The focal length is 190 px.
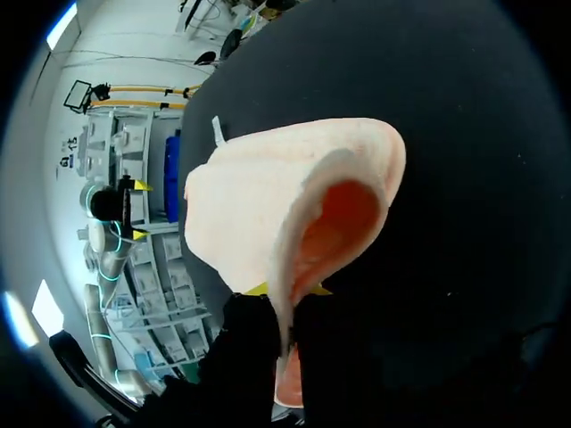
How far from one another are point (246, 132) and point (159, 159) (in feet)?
7.120

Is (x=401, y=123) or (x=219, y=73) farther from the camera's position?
(x=219, y=73)

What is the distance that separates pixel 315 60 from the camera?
0.438 ft

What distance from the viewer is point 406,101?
0.285 feet

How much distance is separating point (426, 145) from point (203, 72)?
2493mm

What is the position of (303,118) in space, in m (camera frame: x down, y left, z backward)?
(-0.085, -0.012, -0.154)

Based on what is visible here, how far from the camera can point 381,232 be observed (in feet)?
0.376

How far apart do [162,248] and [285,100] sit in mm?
2357

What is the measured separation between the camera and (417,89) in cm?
7.9

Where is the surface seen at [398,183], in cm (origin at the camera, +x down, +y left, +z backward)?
(-1.7, -6.4, -9.8)

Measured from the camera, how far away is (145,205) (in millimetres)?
1633

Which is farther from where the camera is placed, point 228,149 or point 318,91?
point 228,149

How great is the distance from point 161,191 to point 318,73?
2330 millimetres

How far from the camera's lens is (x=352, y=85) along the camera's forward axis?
113mm

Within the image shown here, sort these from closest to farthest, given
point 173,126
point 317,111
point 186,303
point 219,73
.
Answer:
point 317,111
point 219,73
point 173,126
point 186,303

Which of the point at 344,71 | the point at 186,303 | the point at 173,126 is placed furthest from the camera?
the point at 186,303

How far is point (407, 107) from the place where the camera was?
0.088m

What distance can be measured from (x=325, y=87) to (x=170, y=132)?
2288mm

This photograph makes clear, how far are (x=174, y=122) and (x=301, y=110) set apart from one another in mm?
2290

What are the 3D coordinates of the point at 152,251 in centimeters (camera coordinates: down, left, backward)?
(47.5, 165.9, -178.2)

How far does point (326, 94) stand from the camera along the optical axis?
13.2 centimetres

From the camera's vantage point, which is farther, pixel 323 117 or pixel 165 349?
pixel 165 349

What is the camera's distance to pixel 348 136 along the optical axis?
0.118 metres
